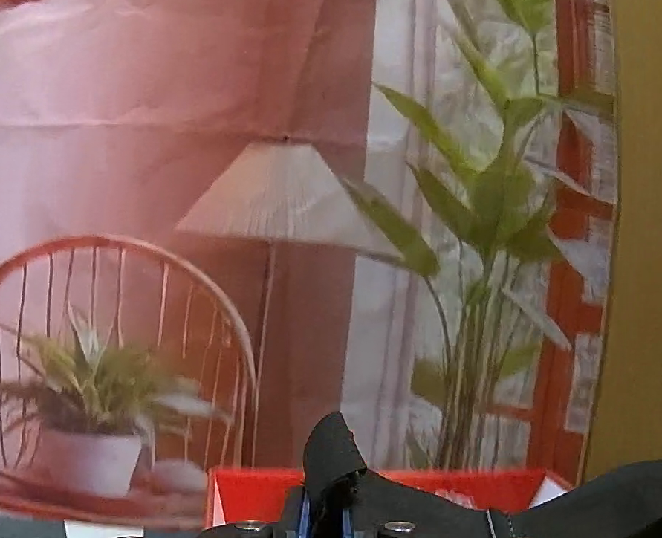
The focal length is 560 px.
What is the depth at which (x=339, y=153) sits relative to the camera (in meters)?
0.70

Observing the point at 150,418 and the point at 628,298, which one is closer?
the point at 150,418

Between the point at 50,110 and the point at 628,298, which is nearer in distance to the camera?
the point at 50,110

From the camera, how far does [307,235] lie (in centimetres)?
69.6

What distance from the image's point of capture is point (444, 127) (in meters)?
0.72

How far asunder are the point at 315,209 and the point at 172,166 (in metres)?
0.19

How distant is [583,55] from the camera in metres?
0.75

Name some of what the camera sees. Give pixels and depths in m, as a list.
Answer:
- black eye mask [620,522]: 0.164 m

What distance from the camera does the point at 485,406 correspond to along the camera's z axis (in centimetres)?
74.0

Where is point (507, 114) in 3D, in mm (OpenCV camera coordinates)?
(245, -224, 733)

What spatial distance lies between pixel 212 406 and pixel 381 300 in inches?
10.11

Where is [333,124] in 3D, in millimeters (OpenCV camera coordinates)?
(3, -186, 695)

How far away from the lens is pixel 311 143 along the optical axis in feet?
2.27

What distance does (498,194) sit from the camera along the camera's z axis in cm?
73.5

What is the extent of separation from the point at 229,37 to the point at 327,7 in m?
0.13

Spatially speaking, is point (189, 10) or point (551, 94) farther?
point (551, 94)

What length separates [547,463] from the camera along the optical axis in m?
0.76
